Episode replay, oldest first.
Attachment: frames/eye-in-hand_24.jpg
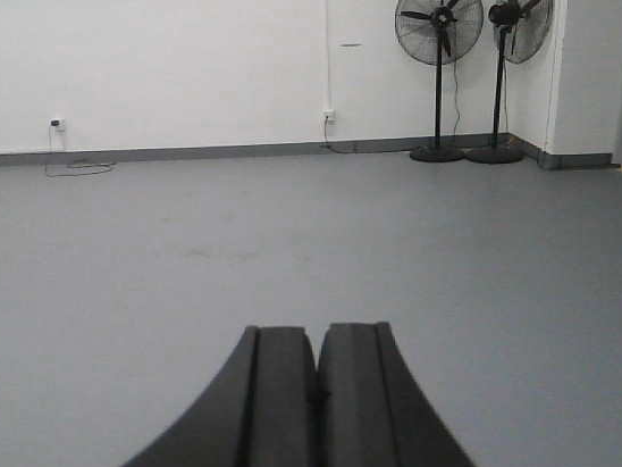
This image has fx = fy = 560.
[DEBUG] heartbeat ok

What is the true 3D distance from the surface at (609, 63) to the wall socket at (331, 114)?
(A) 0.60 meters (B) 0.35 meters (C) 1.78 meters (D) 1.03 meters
C
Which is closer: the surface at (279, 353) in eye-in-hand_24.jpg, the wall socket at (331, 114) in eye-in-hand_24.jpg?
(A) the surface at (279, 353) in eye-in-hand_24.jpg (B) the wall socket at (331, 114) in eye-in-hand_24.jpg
A
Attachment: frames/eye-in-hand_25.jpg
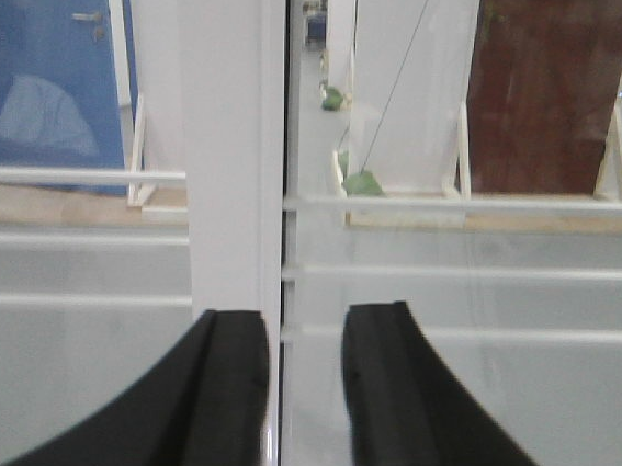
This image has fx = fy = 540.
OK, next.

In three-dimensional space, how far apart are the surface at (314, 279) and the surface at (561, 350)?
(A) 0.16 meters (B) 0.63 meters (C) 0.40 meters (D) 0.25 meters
D
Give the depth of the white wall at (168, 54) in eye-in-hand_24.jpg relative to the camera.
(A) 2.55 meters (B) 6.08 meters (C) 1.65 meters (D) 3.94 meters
D
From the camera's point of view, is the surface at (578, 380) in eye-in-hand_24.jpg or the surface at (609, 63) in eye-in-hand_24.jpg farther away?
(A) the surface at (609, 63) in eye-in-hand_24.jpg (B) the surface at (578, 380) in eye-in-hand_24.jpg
A
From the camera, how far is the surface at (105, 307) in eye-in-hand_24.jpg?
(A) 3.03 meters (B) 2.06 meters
B
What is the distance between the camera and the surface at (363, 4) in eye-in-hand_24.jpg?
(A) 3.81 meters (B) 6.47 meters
A
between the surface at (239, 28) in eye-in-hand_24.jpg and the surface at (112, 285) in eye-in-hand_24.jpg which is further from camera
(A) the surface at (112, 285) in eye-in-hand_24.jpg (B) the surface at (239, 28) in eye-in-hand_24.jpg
B
